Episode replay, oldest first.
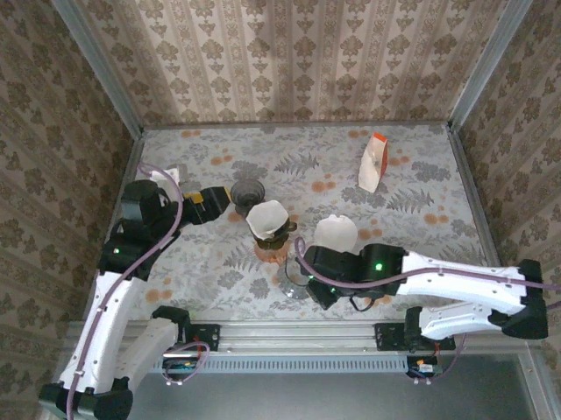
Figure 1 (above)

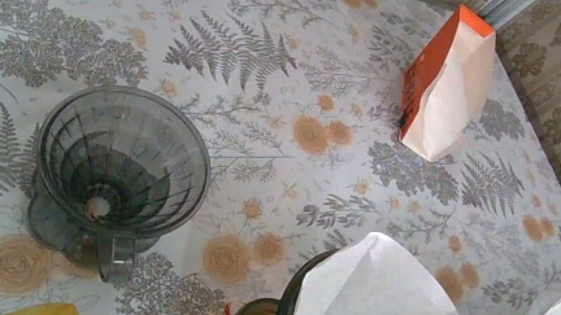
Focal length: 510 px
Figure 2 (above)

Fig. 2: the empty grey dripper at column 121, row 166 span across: 9.9 cm.
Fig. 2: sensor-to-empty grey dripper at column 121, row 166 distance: 36.8 cm.
